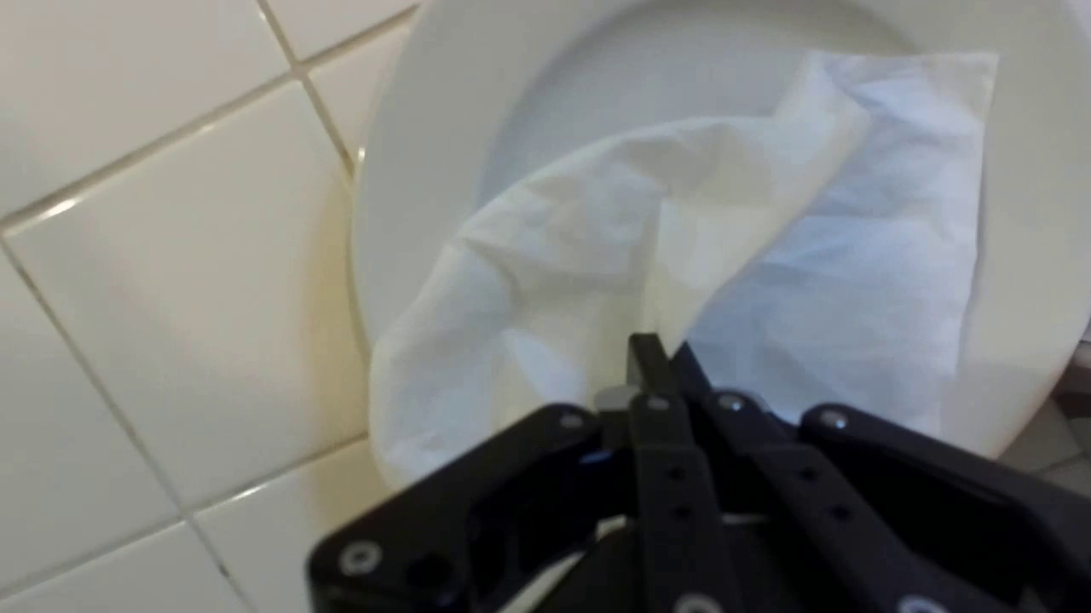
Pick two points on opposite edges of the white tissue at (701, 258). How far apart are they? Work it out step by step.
Physical size: about 15.8 cm
Edge pixels: (422, 288), (975, 230)
Size in the image = sqrt((975 - 422)^2 + (288 - 230)^2) = 556 px
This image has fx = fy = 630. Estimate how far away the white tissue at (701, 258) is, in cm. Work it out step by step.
Depth = focal length * physical size / size in the image = 630 * 15.8 / 556 = 17.9 cm
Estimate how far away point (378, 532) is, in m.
0.091
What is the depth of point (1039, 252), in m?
0.182
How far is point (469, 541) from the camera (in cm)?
9.2
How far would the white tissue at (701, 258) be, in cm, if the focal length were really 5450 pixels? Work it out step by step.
Depth = focal length * physical size / size in the image = 5450 * 15.8 / 556 = 154.9 cm
